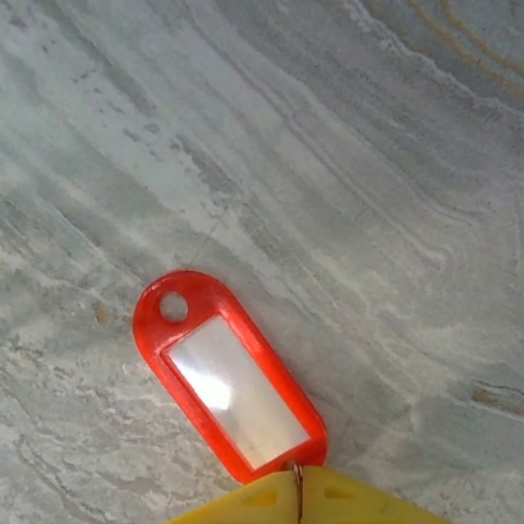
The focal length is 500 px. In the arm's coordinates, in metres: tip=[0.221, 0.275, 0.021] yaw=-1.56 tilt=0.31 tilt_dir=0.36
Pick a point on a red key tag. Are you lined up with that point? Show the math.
Red key tag: at (206, 350)
Going straight down, the gripper lands at: (303, 478)
Error right in the image ≈ -0.018 m
Error up in the image ≈ 0.026 m
Image right, in the arm's axes = (cos(yaw), sin(yaw)) = (cos(-1.56), sin(-1.56)) = (0.011, -1.000)
Image up, in the arm's axes = (-sin(yaw), cos(yaw)) = (1.000, 0.011)
Move = error right · image right + error up · image up = -0.018 · (0.011, -1.000) + 0.026 · (1.000, 0.011) = (0.026, 0.018) m
New position = tip + move = (0.221, 0.275) + (0.026, 0.018) = (0.247, 0.293) m
Length of the move = √(0.026² + 0.018²) = 0.032 m
Lined up (within 0.02 m)? 0.032 ≥ 0.02, so no
